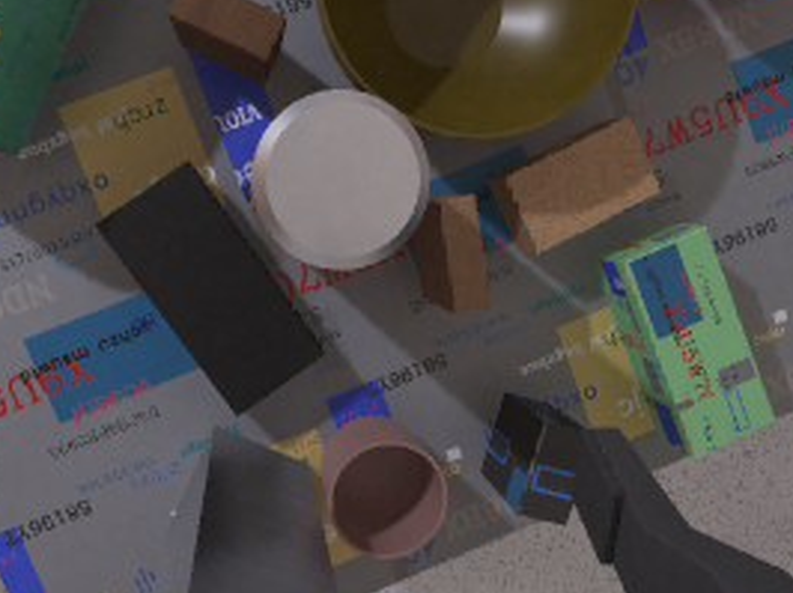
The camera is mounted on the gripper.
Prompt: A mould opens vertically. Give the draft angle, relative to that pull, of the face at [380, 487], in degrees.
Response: 90°

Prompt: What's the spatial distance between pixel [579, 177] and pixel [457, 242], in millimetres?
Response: 76 mm

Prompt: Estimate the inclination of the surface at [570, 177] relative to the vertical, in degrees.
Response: 90°

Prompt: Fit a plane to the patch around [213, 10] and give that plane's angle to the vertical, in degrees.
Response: 90°

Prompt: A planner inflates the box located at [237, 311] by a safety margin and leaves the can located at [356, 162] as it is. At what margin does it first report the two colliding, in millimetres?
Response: 10 mm

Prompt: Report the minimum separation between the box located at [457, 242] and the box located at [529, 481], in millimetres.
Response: 55 mm

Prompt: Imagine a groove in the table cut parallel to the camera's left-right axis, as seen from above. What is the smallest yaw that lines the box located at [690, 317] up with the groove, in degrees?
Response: 68°

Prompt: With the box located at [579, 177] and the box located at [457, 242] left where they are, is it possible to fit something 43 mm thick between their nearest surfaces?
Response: nope

